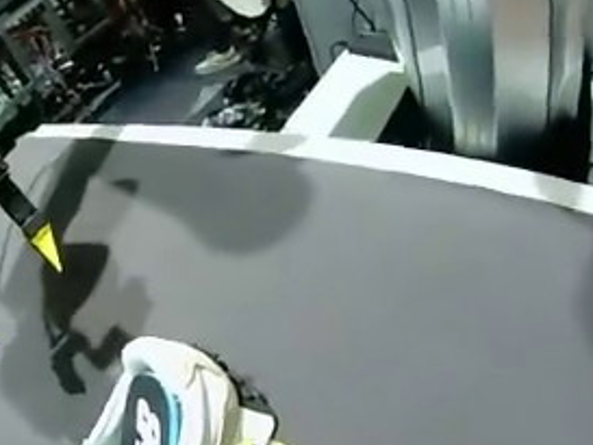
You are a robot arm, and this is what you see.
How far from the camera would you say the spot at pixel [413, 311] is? The depth is 356 mm.
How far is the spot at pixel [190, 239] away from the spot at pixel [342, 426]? The distance is about 268 mm.
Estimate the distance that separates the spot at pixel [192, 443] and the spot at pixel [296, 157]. Somewhere around 360 mm.
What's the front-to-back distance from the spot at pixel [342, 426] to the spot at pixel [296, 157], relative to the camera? Roughly 224 mm.
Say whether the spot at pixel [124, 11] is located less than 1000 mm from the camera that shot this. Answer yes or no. no
